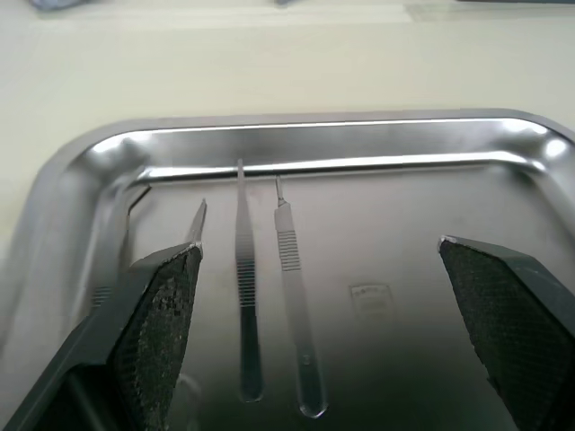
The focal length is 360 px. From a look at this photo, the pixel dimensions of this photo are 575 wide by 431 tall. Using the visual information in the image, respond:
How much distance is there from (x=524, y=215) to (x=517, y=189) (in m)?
0.02

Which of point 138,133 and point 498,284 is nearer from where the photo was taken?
point 498,284

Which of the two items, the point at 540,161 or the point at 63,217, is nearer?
the point at 63,217

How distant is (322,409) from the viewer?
0.378 feet

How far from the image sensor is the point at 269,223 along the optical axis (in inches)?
6.56

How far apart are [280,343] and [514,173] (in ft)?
0.58

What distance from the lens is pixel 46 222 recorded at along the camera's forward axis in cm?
12.8

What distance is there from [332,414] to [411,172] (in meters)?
0.14

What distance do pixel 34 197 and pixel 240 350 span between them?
9.7 cm

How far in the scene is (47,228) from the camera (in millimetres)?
128

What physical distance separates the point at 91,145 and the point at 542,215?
0.762 feet

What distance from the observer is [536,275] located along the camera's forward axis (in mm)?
68

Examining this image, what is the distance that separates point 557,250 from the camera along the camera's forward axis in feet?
0.58

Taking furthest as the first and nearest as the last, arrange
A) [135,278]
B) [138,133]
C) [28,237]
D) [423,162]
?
[423,162] → [138,133] → [28,237] → [135,278]

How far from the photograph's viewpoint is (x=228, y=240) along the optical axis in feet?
0.52

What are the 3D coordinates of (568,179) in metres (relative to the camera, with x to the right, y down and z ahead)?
(0.156, -0.019, 0.193)

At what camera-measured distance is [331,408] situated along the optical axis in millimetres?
115

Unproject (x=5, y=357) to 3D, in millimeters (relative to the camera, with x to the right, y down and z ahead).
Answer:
(-83, 42, 101)

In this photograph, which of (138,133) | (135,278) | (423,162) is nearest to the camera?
(135,278)

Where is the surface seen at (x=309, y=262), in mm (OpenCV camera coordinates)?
(9, 21, 153)

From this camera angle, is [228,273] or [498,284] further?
[228,273]

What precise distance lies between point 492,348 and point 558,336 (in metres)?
0.02

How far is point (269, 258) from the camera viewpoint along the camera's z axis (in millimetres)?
153
